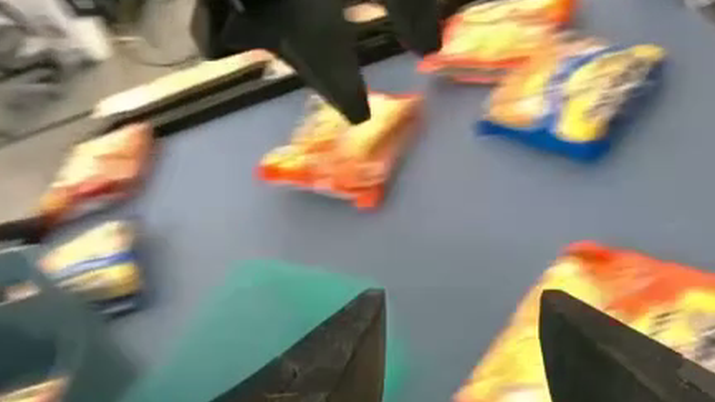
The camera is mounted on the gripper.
To push the yellow-and-blue noodle packet seen at (566, 100) away from the orange-red packet seen at (681, 303), should I put my hand on the left or right side of the yellow-and-blue noodle packet seen at (566, 100), as seen from the camera? right
To tow the orange-red packet seen at (681, 303) over to the yellow-and-blue noodle packet seen at (566, 100), which way should the robot drag it, left or right? left
Suppose you skip the orange-red packet seen at (681, 303) except when it is nearer the camera than the yellow-and-blue noodle packet seen at (566, 100). Do you skip the orange-red packet seen at (681, 303)? no
If someone denied that the orange-red packet seen at (681, 303) is nearer the camera than the yellow-and-blue noodle packet seen at (566, 100), would they be right or wrong? wrong
